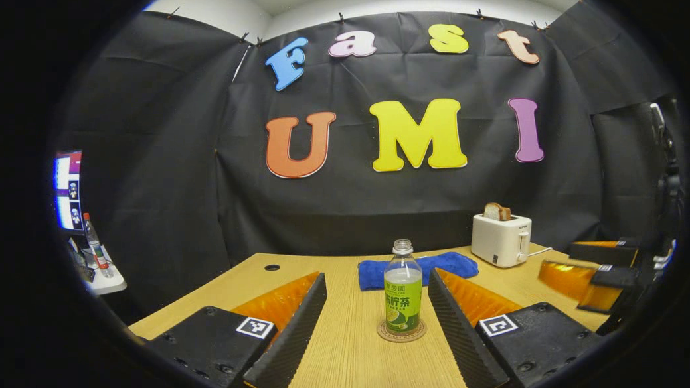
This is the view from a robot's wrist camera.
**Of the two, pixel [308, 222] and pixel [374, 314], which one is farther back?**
pixel [308, 222]

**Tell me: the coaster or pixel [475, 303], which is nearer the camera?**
pixel [475, 303]

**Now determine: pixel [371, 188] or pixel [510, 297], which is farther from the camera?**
pixel [371, 188]

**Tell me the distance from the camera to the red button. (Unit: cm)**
red button not visible

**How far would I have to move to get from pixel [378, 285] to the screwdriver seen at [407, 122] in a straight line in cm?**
no screwdriver visible

